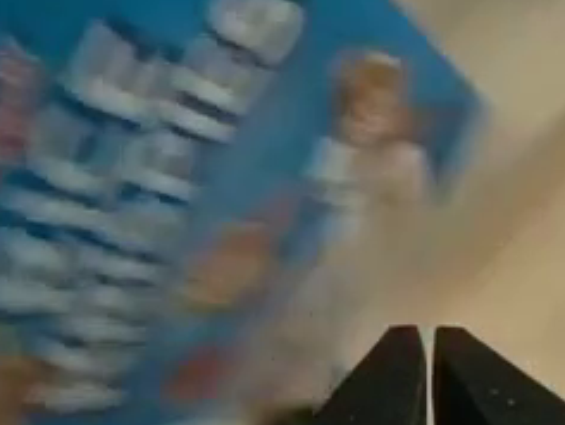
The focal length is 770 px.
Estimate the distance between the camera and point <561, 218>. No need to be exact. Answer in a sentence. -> That's 293 millimeters.
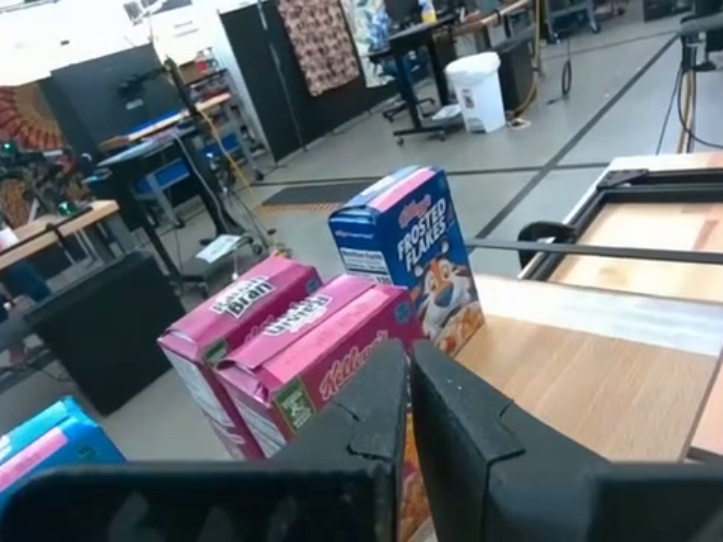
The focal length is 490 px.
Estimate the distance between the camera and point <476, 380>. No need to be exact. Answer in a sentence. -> That's 83 millimeters.
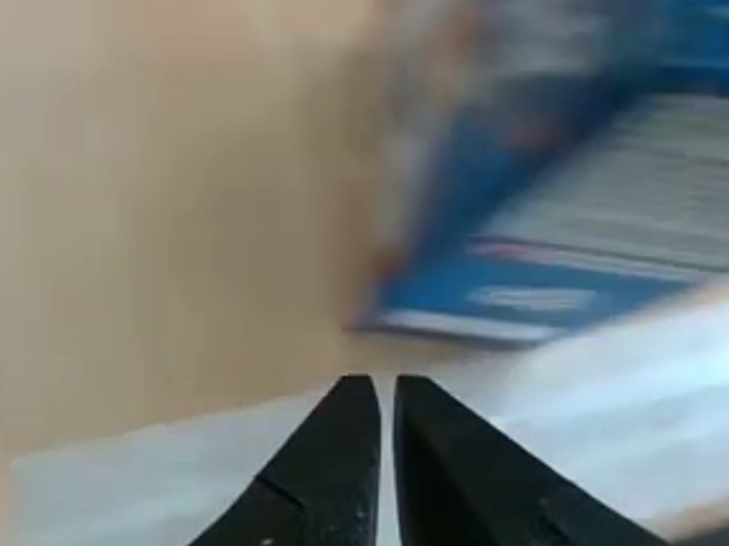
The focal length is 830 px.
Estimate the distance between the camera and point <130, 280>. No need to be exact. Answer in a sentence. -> That's 170 millimeters.
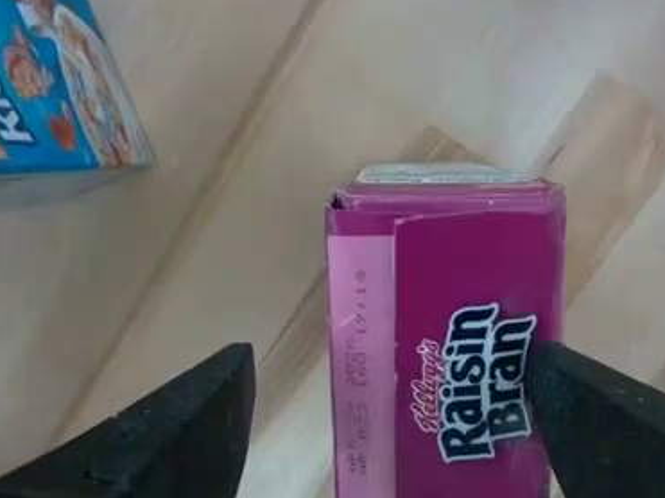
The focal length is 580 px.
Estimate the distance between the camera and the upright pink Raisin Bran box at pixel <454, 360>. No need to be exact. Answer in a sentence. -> That's 101 millimeters.
